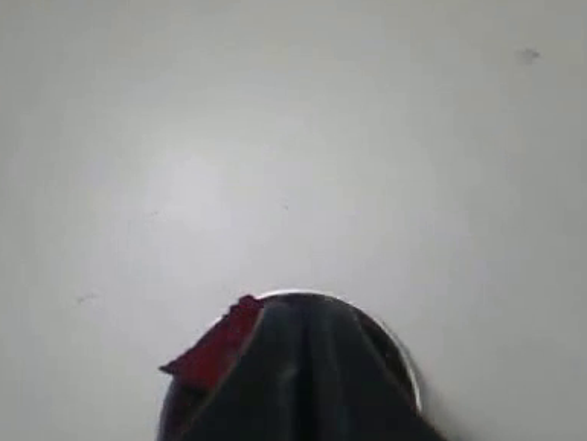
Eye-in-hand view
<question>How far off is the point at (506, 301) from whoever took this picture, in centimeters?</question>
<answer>It's roughly 26.4 cm from the lens.</answer>
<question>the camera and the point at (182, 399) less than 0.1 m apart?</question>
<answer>no</answer>
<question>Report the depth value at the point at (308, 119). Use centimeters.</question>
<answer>It's roughly 32.1 cm from the lens.</answer>
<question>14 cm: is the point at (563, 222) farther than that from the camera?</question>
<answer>yes</answer>
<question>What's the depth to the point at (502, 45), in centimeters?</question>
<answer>Maybe 31.3 cm.</answer>
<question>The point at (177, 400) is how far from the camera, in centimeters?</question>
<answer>Its depth is about 20.0 cm.</answer>
